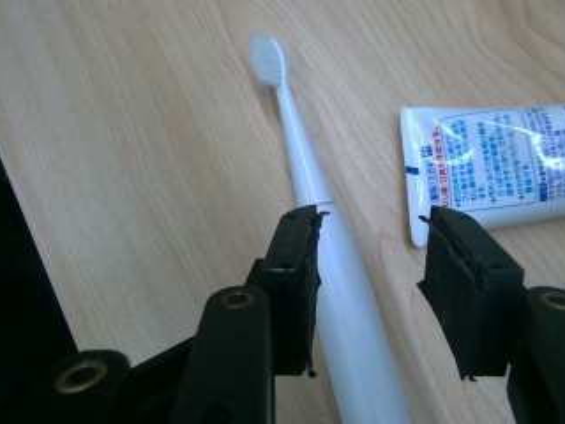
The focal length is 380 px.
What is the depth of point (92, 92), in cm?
18.2
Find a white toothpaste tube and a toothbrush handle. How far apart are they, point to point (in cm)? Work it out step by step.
White toothpaste tube: pixel (516, 165), depth ≈ 14.9 cm
Toothbrush handle: pixel (313, 193), depth ≈ 15.5 cm
Offset across the image ≈ 8.0 cm
Depth offset = 15.5 - 14.9 = 0.6 cm
Straight-line distance = √(offset across the image² + depth offset²) = √(8.0² + 0.6²) = 8.0 cm
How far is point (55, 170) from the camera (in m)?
0.174
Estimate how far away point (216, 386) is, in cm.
5.2
